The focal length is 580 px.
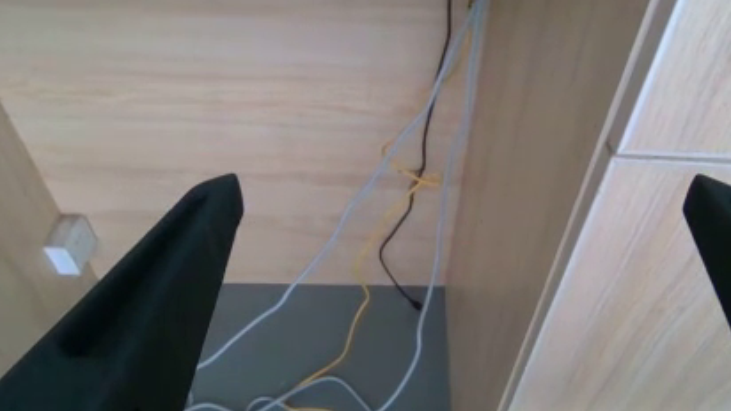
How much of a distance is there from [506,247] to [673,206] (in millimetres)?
259

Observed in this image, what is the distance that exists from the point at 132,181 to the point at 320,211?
33.2 cm

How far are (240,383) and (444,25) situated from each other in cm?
75.2

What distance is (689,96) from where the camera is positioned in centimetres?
32.9

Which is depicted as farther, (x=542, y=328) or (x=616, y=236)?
(x=542, y=328)

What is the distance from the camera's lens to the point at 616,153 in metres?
0.361

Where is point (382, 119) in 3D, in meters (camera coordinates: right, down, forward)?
(0.031, -0.135, 0.984)

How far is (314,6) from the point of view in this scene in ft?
2.823

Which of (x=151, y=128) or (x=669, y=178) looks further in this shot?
(x=151, y=128)

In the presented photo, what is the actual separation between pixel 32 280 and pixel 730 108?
109.7 centimetres

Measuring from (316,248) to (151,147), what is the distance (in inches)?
14.03

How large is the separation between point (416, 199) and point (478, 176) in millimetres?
249

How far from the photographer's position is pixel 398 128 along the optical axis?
0.996 meters

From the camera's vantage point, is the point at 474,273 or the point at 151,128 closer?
the point at 474,273

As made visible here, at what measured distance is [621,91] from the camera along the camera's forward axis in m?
0.341

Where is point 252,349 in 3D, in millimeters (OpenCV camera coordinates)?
(-215, 287, 1210)

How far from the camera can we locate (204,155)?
106.6 centimetres

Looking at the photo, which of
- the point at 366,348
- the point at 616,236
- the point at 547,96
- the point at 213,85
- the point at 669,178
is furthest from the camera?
the point at 366,348

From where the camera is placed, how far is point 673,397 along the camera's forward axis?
0.597m

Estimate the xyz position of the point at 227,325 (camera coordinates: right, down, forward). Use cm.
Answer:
(-27.2, 24.6, 125.4)

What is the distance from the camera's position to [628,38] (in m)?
0.327

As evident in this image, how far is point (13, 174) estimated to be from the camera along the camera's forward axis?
104.5 cm

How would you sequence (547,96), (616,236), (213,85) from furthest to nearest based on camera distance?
(213,85) → (547,96) → (616,236)
